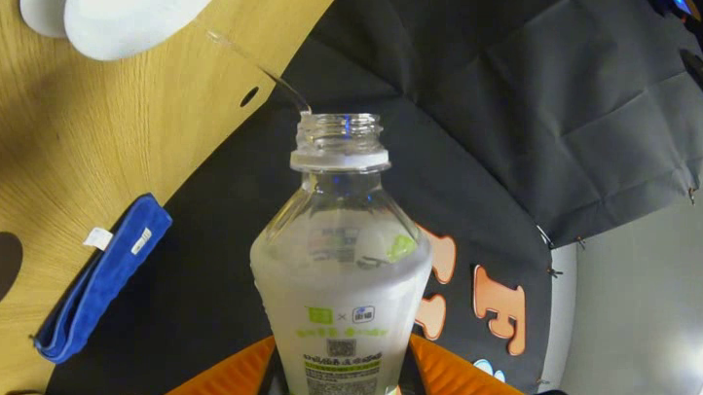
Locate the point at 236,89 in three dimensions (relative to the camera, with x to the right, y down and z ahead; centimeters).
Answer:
(-18.5, -20.0, 45.5)

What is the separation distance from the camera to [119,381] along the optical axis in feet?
0.940

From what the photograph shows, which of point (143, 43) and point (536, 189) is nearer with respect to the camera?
point (143, 43)

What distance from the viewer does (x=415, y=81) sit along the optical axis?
30.52 inches

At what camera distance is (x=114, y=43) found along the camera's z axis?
8.1 centimetres

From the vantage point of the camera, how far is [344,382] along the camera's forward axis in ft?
0.295

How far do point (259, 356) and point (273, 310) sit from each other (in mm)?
41

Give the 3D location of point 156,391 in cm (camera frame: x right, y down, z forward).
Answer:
(-28.7, 32.9, 30.9)

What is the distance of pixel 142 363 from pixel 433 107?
94.0 cm

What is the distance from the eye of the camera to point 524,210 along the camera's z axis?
1077mm

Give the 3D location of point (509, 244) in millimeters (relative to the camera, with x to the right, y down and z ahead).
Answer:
(523, 175, 932)

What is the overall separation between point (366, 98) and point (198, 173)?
0.443m

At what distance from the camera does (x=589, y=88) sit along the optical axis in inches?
28.28

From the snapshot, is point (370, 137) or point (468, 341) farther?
point (468, 341)

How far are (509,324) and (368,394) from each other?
0.914m

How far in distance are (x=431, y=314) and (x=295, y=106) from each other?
2.003ft

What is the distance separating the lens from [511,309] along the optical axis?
32.43 inches

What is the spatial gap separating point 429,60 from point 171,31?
2.535ft

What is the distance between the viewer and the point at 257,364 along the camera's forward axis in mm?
101

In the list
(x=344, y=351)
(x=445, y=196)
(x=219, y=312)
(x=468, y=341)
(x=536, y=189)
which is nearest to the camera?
(x=344, y=351)

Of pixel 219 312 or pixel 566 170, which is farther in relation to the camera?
pixel 566 170

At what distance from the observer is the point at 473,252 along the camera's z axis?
799 mm

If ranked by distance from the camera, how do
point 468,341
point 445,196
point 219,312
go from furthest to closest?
point 445,196
point 468,341
point 219,312
